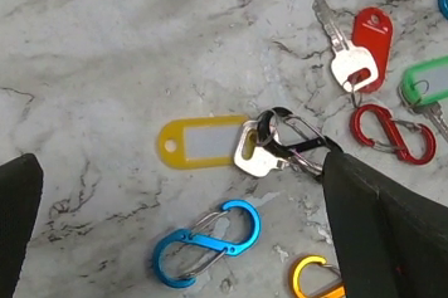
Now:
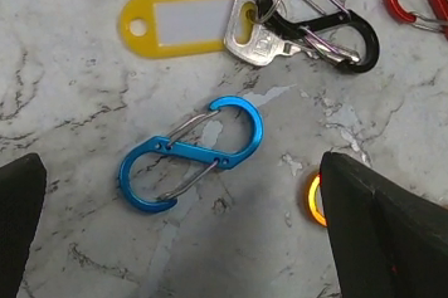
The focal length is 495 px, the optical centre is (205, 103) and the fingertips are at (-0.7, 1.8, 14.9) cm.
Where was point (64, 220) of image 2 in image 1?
[109, 292]
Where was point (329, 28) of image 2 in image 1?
[309, 149]
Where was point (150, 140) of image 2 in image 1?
[176, 231]
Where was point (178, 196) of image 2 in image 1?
[195, 276]
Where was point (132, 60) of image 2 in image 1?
[165, 170]
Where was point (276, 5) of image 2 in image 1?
[272, 133]
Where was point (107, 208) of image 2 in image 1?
[142, 283]
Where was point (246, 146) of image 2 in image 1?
[247, 238]
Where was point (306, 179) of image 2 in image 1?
[291, 265]
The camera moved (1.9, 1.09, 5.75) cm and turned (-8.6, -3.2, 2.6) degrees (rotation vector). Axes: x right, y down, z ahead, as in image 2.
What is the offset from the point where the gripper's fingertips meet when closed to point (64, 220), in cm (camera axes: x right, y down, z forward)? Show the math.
Same point in image 1: (109, 292)
Lens distortion: small
Corrected for the turn = (109, 292) rotated by (8.6, 3.2, -2.6) degrees = (148, 213)
Shift in x = 148 - 64 = 84 px
Pixels from centre = 148 - 205 = -57 px
Depth = (focal length × move right - pixels from centre × move ahead) / shift = (495 × 1.9 - (-57) × 5.75) / 84 = (940.5 - (-327.75)) / 84 = 1268.25 / 84 = 15.1 cm
Right of the camera = (x - centre x) × depth / focal length = (64 - 205) × 15.1 / 495 = -4.3 cm
Down from the camera = (y - centre y) × depth / focal length = (220 - 103) × 15.1 / 495 = 3.6 cm
Offset = (right, down, depth) - fingertips = (-4.3, 3.6, 15.1) - (-0.7, 1.8, 14.9) = (-3.6, 1.8, 0.2) cm
Between the fingers? maybe
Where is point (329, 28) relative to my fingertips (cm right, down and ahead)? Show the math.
Same point in image 1: (309, 149)
Lens distortion: small
Corrected for the turn = (309, 149) rotated by (8.6, 3.2, -2.6) degrees = (338, 69)
Shift in y = 69 - 28 = 41 px
Pixels from centre = 69 - 103 = -34 px
Depth = (focal length × move down - pixels from centre × move ahead) / shift = (495 × 1.09 - (-34) × 5.75) / 41 = (539.55 - (-195.5)) / 41 = 735.05 / 41 = 17.9 cm
Right of the camera = (x - centre x) × depth / focal length = (329 - 205) × 17.9 / 495 = 4.5 cm
Down from the camera = (y - centre y) × depth / focal length = (28 - 103) × 17.9 / 495 = -2.7 cm
Offset = (right, down, depth) - fingertips = (4.5, -2.7, 17.9) - (-0.7, 1.8, 14.9) = (5.2, -4.5, 3.0) cm
Between the fingers? no
